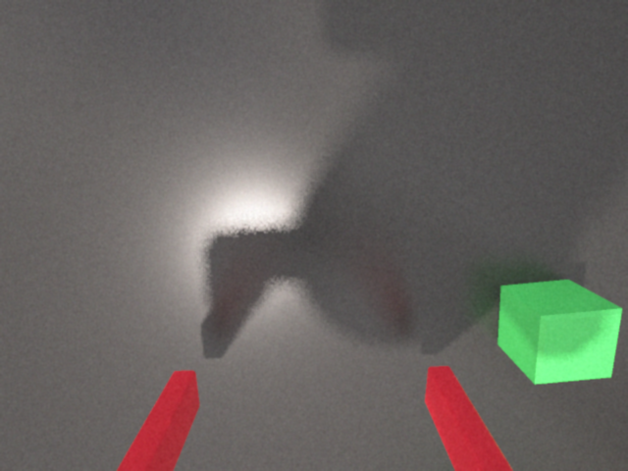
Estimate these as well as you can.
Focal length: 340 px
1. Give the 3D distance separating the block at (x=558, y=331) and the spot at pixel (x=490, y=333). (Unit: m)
approximately 0.028 m
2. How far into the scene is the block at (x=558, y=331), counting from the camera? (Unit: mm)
approximately 98 mm
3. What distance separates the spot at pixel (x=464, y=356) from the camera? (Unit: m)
approximately 0.127 m
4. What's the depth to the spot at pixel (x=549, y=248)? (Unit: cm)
approximately 11.6 cm
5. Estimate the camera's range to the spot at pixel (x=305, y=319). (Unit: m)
approximately 0.122 m
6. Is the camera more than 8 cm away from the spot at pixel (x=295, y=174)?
yes
